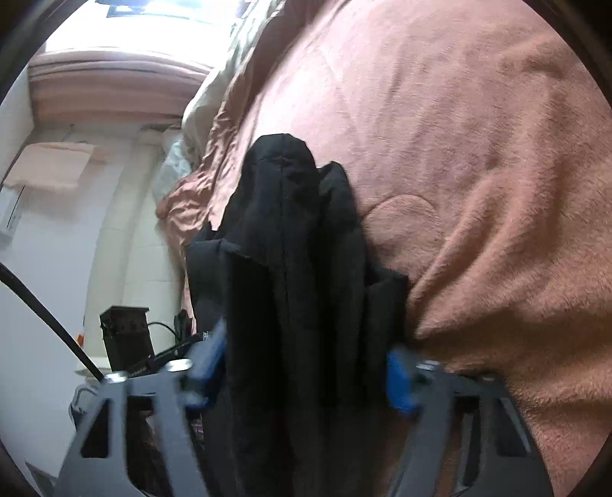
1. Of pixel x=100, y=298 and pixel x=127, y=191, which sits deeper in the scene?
pixel x=127, y=191
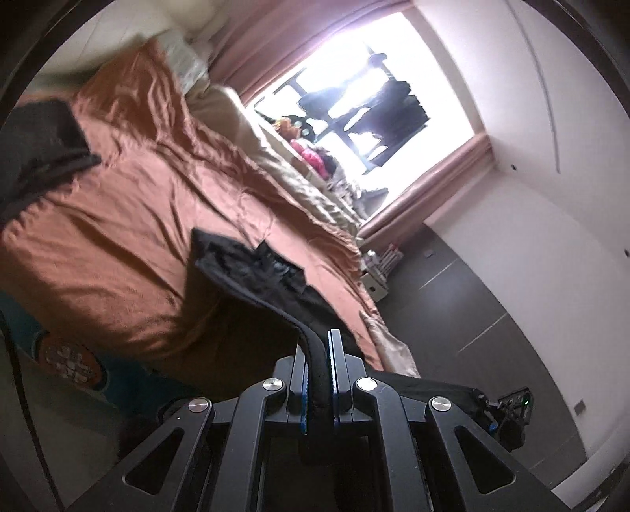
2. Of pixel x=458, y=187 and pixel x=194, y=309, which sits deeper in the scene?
pixel x=458, y=187
